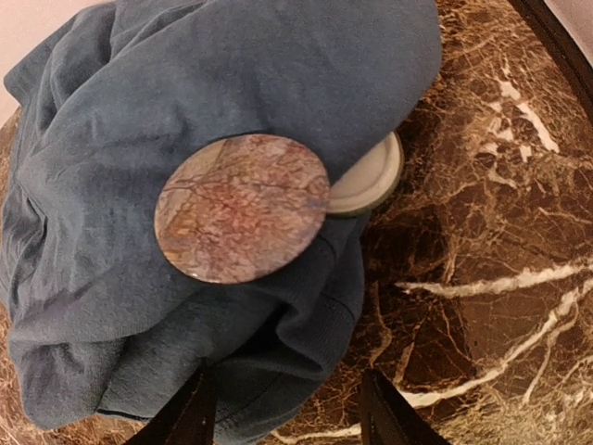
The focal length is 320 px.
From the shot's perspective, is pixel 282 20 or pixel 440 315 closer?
pixel 282 20

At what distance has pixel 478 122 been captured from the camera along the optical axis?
0.11 meters

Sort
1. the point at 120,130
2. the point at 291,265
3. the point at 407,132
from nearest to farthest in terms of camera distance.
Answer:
the point at 291,265 < the point at 120,130 < the point at 407,132

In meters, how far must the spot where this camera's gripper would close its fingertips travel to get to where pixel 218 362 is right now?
0.03

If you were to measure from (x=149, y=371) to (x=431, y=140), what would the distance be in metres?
0.13

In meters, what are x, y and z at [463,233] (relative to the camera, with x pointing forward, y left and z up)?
(0.108, -0.067, -0.004)

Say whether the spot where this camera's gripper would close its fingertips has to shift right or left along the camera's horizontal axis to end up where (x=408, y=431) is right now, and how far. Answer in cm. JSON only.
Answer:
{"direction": "right", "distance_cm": 2.7}

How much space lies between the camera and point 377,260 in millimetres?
118

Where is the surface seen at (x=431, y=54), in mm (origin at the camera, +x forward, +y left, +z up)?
(94, -51, 60)

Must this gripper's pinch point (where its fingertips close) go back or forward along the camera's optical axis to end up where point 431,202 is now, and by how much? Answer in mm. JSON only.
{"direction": "forward", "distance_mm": 20}

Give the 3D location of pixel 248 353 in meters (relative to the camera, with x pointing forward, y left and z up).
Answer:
(0.083, 0.011, -0.036)

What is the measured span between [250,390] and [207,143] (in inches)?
3.02

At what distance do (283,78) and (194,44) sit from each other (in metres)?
0.03

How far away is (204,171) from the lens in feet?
0.26

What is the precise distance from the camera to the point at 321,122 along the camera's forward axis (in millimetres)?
83

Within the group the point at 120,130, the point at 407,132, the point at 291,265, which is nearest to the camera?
the point at 291,265

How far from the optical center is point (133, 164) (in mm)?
90

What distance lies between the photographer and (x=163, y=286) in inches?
2.78

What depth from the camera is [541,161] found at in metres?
0.10

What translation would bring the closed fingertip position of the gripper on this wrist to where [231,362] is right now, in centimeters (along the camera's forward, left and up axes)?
(-1.0, 1.7, 1.2)

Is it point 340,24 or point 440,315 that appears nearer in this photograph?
point 340,24

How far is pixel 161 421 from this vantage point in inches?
2.40

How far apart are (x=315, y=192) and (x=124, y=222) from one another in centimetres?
5.4

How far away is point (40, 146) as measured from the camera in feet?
0.39

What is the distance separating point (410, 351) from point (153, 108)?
0.13 metres

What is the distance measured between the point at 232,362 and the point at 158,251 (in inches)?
1.47

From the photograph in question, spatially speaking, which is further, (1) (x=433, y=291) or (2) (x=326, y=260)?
(1) (x=433, y=291)
